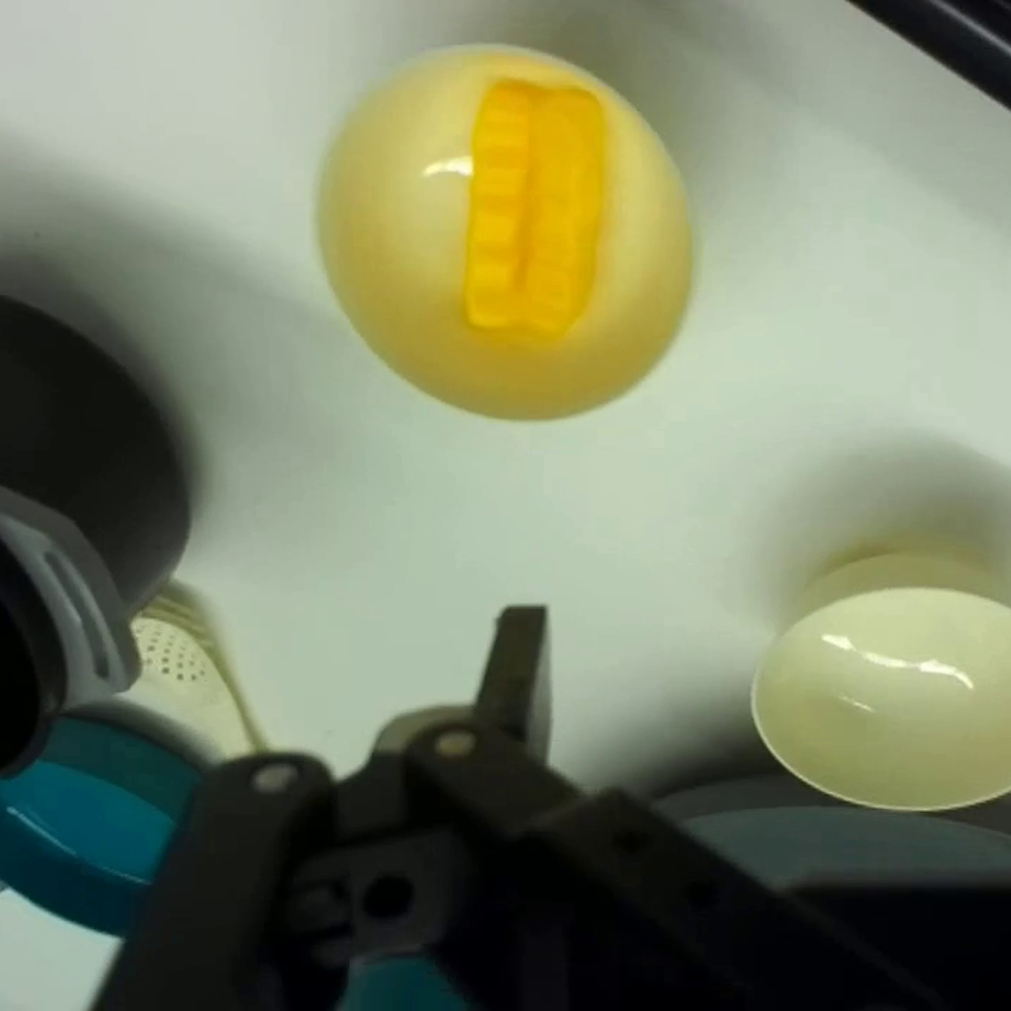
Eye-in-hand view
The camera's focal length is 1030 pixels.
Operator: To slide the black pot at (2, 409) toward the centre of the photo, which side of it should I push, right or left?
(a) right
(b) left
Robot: b
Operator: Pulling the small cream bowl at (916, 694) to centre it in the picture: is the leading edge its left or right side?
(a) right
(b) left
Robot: b
